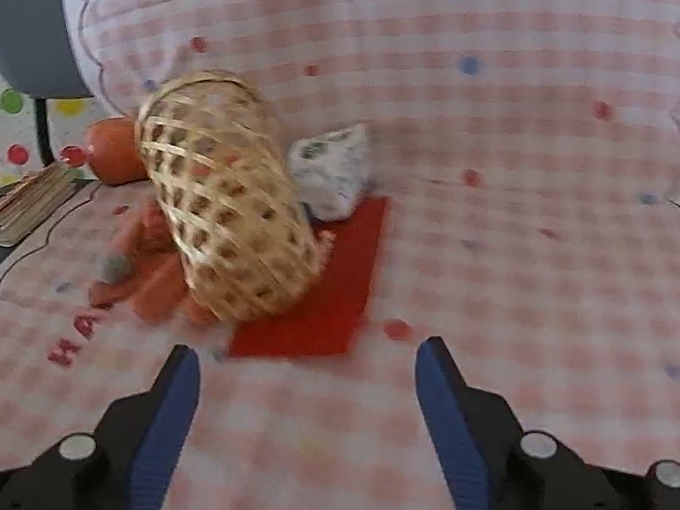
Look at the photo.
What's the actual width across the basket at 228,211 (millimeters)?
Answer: roughly 68 mm
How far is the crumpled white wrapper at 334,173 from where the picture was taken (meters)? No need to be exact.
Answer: Around 0.32 m.
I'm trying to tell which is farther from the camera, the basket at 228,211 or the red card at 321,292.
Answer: It's the red card.
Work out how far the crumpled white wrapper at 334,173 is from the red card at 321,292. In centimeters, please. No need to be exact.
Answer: That's roughly 9 cm.
